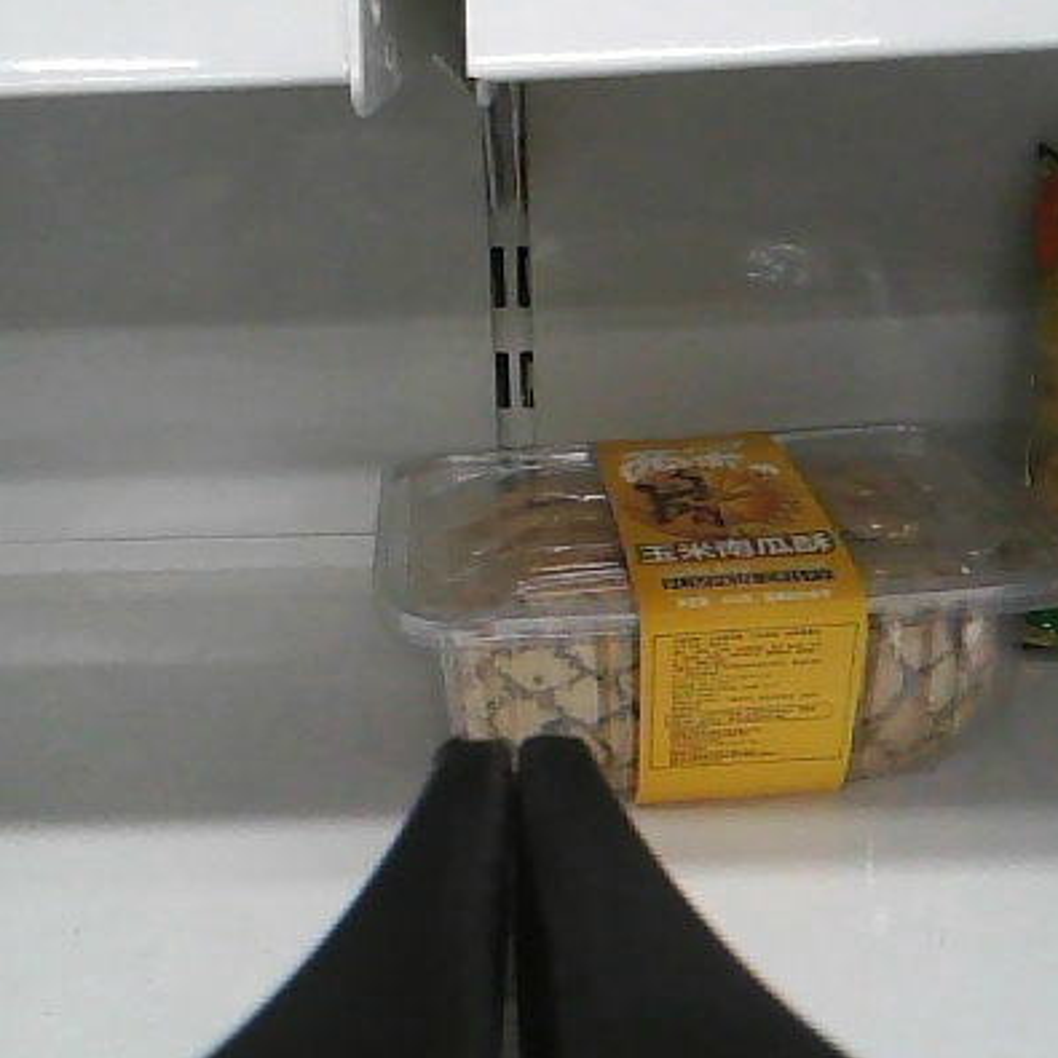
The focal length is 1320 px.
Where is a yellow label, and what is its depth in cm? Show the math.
Position in the image: (753, 598)
Opposite edges: (642, 625), (865, 598)
Span in pixels = sqrt((865 - 642)**2 + (625 - 598)**2) = 225 px
Real span ~ 7.1 cm
Depth = focal length * real span / span in pixels = 1320 * 7.1 / 225 = 41.7 cm
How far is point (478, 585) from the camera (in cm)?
44.9
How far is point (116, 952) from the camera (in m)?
0.422
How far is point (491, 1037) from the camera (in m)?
0.073
